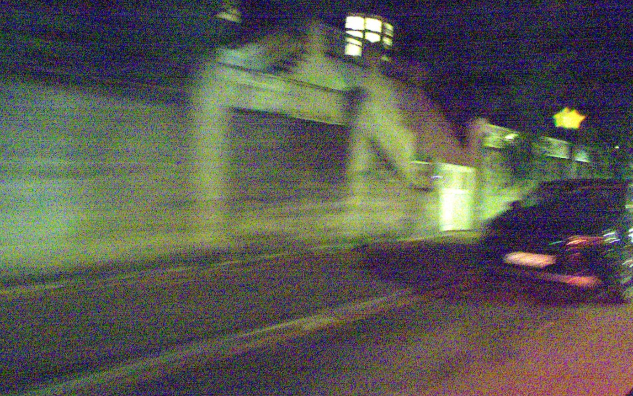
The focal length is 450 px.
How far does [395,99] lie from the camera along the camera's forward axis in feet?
43.9

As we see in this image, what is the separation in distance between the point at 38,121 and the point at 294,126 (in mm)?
4166

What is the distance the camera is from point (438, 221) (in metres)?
11.6

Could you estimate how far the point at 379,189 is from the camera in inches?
386

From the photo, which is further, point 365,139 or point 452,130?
point 452,130

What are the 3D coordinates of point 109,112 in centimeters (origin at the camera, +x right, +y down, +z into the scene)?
(-267, -105, 555)

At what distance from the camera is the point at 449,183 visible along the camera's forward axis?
1234cm

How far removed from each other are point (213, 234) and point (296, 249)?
1.75 m

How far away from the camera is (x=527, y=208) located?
7285mm

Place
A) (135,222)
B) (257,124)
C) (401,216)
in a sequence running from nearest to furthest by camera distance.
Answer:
(135,222), (257,124), (401,216)

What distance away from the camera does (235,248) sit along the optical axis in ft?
23.2

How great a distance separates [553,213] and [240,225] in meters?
4.78

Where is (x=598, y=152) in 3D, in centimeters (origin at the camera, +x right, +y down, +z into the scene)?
(1162, -187, 2021)

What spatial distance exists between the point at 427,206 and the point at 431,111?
13.2 feet

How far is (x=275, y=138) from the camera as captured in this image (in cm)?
767

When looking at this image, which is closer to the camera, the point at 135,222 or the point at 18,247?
the point at 18,247

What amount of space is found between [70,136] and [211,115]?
2128 mm

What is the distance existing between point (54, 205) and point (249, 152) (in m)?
3.07

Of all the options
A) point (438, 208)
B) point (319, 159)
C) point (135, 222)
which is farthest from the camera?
point (438, 208)

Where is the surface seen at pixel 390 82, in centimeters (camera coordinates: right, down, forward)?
(208, -317, 1314)

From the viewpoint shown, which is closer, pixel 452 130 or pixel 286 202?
pixel 286 202

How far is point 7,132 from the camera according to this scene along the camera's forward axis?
472cm

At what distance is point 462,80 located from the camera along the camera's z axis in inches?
533
